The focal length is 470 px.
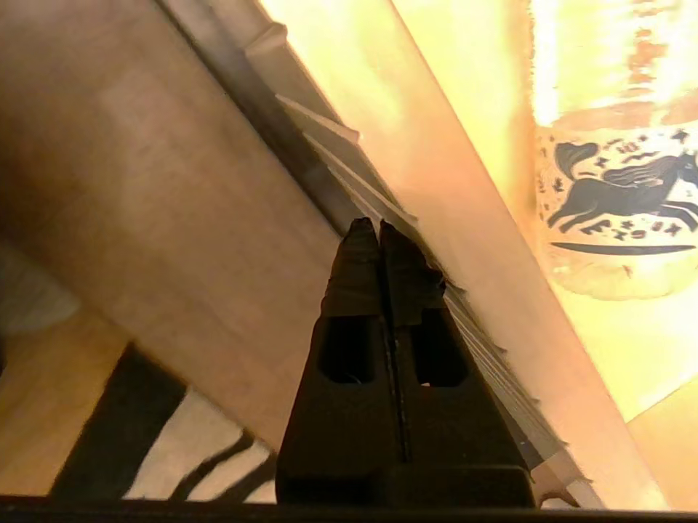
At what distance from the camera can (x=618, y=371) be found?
301 mm

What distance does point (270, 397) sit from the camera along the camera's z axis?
60.1 centimetres

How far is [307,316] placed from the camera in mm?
576

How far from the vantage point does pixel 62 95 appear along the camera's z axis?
420 mm

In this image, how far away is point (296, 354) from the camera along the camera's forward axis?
1.943 feet

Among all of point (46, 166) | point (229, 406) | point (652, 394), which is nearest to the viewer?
point (652, 394)

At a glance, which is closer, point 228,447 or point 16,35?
point 16,35

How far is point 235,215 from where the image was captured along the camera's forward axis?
50.4cm

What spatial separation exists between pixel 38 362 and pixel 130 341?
0.10 metres

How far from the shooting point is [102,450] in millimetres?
563

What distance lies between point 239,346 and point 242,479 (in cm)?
20.9

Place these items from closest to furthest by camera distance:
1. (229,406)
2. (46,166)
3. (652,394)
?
(652,394) < (46,166) < (229,406)

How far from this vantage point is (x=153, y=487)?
597 mm

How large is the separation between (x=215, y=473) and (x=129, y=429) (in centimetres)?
13.1

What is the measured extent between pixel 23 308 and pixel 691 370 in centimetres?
59.0

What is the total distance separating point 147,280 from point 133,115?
6.74 inches

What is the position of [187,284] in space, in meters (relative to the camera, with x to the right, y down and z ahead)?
(-0.180, 0.025, 0.516)

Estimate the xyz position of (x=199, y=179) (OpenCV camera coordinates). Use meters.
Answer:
(-0.155, -0.085, 0.481)

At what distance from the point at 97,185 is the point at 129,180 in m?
0.03

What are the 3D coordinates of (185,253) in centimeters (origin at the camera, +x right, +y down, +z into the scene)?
(-17.8, -0.9, 50.3)

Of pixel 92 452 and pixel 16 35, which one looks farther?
pixel 92 452

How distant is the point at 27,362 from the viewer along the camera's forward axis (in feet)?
1.64
